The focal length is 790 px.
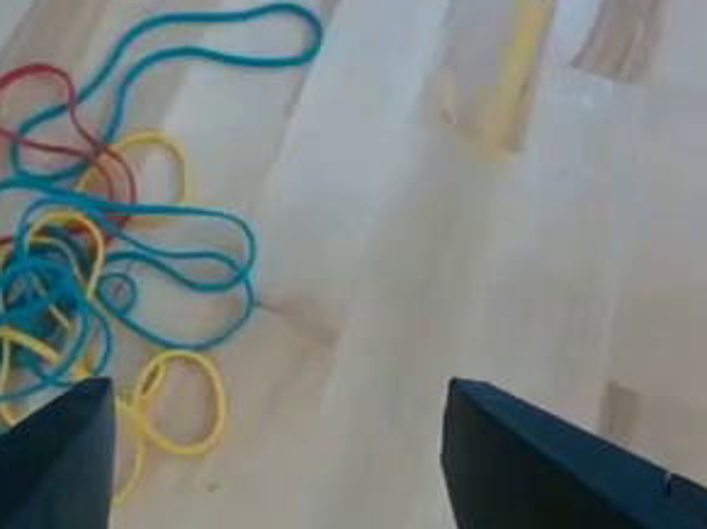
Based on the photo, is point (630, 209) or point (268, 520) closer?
point (268, 520)

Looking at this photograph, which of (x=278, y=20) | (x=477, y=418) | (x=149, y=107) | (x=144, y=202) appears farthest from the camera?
(x=278, y=20)

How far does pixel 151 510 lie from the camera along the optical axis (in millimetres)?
237

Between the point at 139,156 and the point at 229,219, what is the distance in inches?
1.75

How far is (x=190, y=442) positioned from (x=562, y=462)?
7.23 inches

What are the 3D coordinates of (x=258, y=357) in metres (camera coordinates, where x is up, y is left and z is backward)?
(-0.031, 0.032, -0.265)

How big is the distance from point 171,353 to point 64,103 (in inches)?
4.59

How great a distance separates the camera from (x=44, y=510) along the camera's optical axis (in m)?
0.069

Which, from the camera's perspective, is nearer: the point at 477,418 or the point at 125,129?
the point at 477,418

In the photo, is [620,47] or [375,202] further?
[620,47]

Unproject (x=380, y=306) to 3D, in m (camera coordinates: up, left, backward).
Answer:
(-0.015, -0.008, -0.279)

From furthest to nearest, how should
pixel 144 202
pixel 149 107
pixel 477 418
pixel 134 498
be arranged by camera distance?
pixel 149 107 → pixel 144 202 → pixel 134 498 → pixel 477 418

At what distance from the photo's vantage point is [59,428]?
83 millimetres

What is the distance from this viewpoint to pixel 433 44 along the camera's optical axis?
337 millimetres

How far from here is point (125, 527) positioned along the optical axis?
23.4 cm

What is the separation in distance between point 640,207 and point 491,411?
23.4cm

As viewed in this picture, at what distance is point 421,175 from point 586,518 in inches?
9.25

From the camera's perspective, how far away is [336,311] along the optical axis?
0.277 metres

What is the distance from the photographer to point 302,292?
278 millimetres

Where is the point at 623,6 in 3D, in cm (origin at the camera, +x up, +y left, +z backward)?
(10.9, -11.1, -35.9)

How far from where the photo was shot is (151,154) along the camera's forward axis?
29.6 centimetres

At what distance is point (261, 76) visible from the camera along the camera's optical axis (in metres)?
0.319

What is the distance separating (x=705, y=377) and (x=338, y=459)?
126 mm
